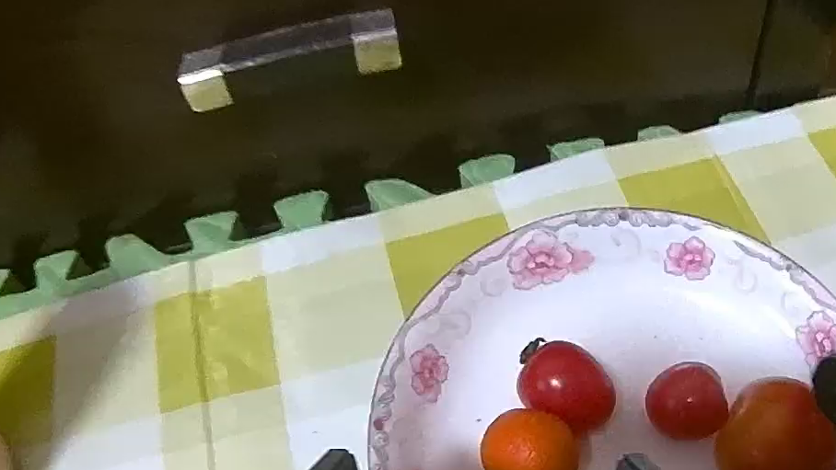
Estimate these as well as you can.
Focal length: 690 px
Input: What would you say the width of the small red tomato at (684, 399) is, in millimetres? A rough figure will do. Return JSON.
Output: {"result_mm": 28}
Input: Which has the lower depth value, the cloth at (152, 395) or the small red tomato at (684, 399)? Return JSON.
Output: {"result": "small red tomato"}
